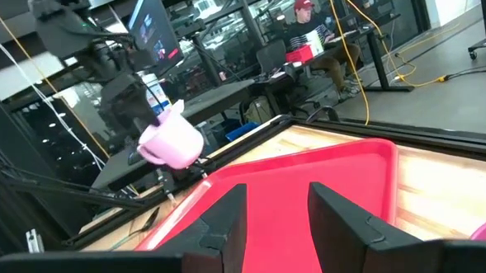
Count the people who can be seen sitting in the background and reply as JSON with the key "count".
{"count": 1}
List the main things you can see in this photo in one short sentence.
A robot arm holding a pink cup, a red tray on a wooden table, black gripper fingers, desks, a monitor, an office chair, a seated person and yellow cables.
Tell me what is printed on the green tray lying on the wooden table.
The tray is red, with no visible print.
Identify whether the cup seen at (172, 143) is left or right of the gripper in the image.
left
